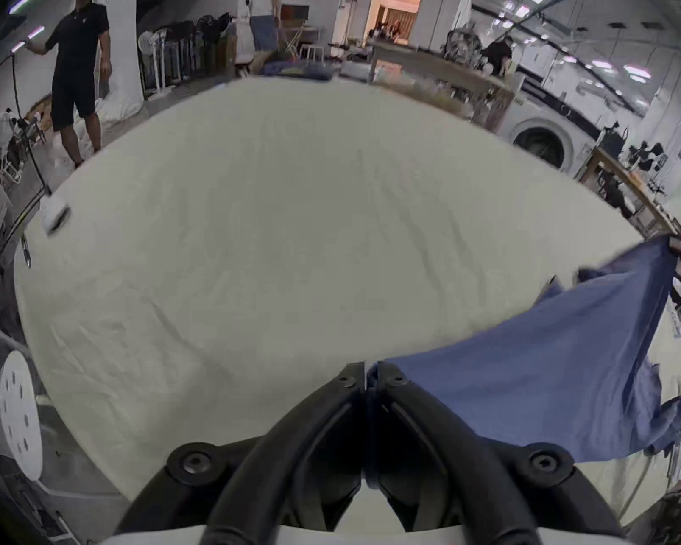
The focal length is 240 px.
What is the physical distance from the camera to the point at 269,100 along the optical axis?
1.674ft

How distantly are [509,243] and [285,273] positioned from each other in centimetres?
34.3

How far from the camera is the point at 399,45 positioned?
0.96 metres

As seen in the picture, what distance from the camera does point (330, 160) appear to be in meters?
0.37

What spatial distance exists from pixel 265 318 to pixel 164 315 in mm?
110

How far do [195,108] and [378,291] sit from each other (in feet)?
2.13

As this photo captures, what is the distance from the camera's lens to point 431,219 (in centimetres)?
32.7

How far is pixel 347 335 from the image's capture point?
8.87 inches

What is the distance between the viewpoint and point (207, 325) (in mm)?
210

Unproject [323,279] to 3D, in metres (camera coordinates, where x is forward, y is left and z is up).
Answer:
(0.254, 0.018, -0.008)

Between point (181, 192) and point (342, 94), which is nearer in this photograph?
point (181, 192)

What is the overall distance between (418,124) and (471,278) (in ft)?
1.61

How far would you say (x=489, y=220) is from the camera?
0.35 m

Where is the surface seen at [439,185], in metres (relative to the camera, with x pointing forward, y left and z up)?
(0.381, -0.173, 0.153)

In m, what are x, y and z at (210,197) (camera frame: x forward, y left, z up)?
(0.296, 0.183, 0.101)

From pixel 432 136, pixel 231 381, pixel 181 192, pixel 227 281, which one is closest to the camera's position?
pixel 231 381

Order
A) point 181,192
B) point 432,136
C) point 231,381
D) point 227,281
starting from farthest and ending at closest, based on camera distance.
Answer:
point 432,136, point 181,192, point 227,281, point 231,381

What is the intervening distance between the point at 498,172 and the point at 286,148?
1.590ft

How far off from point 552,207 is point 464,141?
302mm

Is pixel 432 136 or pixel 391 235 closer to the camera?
pixel 391 235

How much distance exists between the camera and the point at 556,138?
32.95 inches

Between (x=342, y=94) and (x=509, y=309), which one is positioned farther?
(x=342, y=94)

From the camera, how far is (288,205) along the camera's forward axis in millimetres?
304
